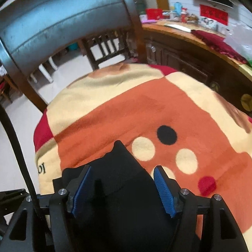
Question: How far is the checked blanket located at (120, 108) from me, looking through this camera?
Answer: Depth: 7.9 in.

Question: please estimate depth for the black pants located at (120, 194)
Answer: Close to 4.3 in.

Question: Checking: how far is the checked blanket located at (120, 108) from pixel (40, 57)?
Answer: They're about 9.0 in apart.

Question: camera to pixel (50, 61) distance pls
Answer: Depth: 54.2 in.

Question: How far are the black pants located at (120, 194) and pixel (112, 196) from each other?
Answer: ~0.4 in

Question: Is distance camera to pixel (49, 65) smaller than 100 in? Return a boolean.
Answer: true

